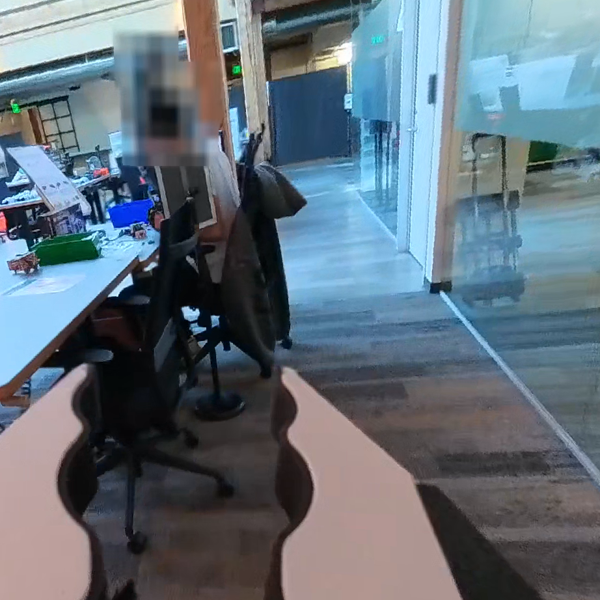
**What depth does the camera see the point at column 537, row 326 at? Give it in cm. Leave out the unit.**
308.1

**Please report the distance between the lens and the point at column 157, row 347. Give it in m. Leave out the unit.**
1.567

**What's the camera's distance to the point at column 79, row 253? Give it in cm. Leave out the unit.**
220.2

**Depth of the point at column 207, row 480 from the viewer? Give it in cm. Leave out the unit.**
188.3

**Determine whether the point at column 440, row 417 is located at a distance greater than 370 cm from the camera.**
no

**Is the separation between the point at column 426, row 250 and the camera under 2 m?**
no

